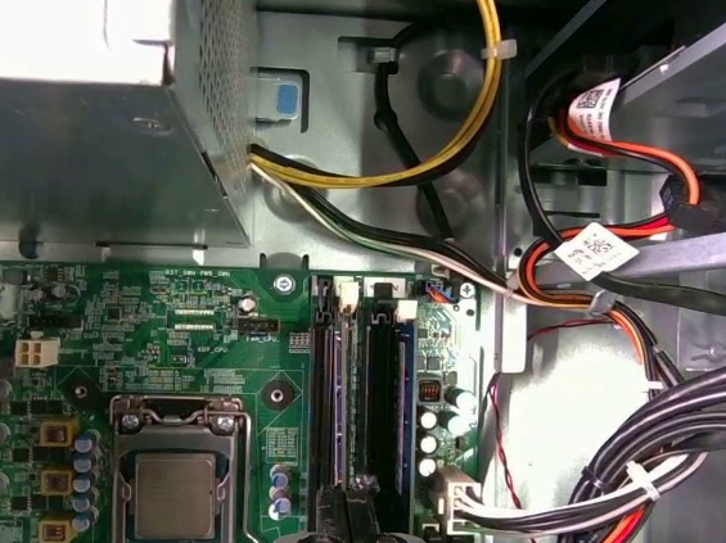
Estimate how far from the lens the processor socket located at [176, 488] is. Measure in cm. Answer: 19.1cm.
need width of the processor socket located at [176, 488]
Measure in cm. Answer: 3.1cm.
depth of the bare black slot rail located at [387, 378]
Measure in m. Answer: 0.188m.
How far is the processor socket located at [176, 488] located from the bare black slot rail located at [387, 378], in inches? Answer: 3.5in.
